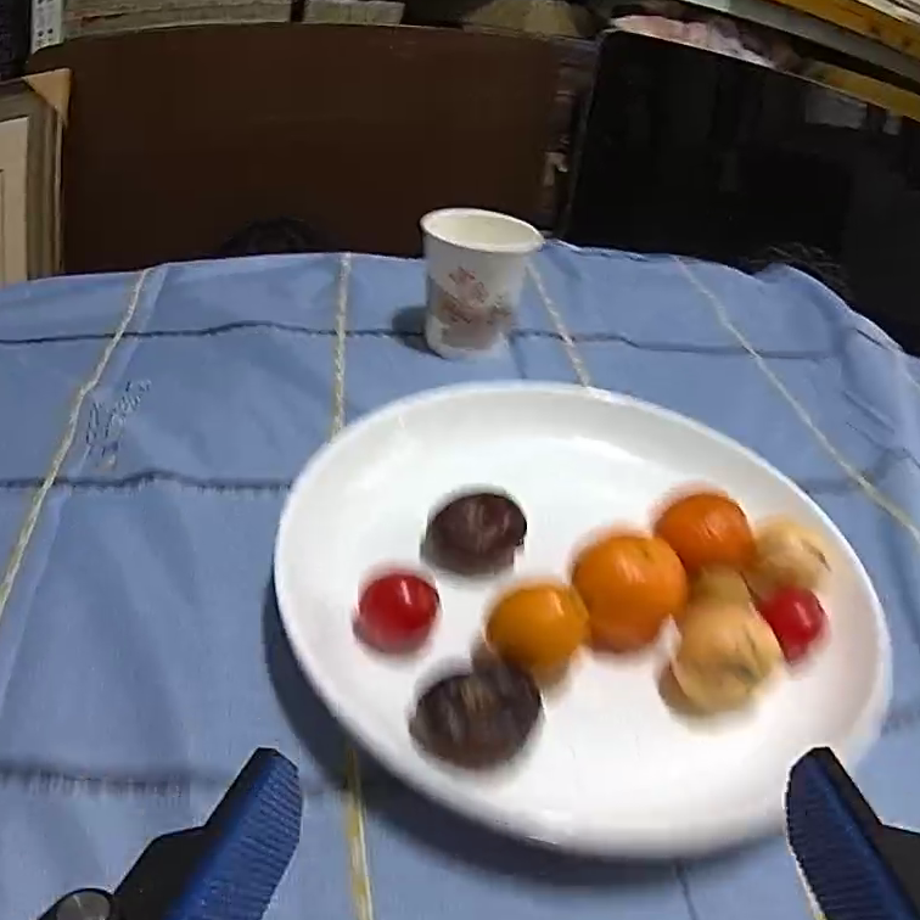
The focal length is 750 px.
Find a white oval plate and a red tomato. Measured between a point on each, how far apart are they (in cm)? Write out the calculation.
White oval plate: at (616, 773), depth ~ 26.1 cm
Red tomato: at (400, 602), depth ~ 26.7 cm
Gap across the image ~ 9.9 cm
Depth gap = 26.7 - 26.1 = 0.6 cm
Straight-line distance = sqrt(gap across the image**2 + depth gap**2) = sqrt(9.9**2 + 0.6**2) = 9.9 cm
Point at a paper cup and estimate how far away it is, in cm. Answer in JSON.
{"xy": [475, 251], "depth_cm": 40.8}
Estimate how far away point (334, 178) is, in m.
1.072
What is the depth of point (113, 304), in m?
0.450
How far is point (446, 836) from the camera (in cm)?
23.8
